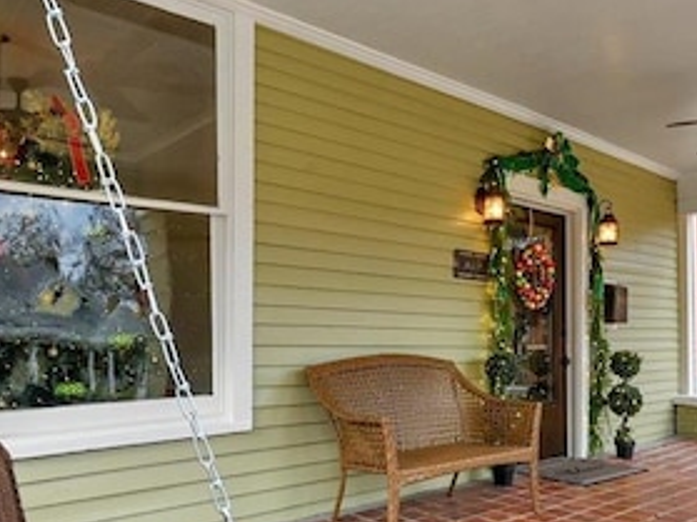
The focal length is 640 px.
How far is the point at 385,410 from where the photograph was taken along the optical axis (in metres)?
3.74

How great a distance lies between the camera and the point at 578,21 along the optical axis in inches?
149

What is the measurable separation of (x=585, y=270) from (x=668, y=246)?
182cm

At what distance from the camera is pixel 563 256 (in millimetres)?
5529

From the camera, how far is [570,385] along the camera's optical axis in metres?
5.39

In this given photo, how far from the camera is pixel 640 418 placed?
6000 mm

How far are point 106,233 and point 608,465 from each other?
4.15 meters

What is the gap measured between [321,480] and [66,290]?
1745 mm

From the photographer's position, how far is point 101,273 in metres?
3.09

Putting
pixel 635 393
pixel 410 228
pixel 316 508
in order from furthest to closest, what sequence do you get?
1. pixel 635 393
2. pixel 410 228
3. pixel 316 508

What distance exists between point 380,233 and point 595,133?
2.74 m

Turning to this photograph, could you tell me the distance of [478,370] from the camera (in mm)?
4606

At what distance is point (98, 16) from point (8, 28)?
0.42m

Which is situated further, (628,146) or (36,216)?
(628,146)

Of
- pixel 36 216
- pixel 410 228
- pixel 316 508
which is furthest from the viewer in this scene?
pixel 410 228

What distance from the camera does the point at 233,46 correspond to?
3545 millimetres

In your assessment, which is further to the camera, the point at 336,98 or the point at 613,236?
the point at 613,236

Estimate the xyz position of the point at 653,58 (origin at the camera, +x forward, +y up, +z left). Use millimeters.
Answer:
(4213, 1267, -1952)

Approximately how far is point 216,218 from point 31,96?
100 centimetres

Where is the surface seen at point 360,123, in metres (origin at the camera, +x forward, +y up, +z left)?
(4.09, 0.83, -0.08)

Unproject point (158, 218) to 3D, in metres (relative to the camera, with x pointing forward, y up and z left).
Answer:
(3.28, 0.20, 0.96)

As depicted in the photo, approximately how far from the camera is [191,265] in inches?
132

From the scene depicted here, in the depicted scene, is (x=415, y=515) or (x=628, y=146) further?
(x=628, y=146)
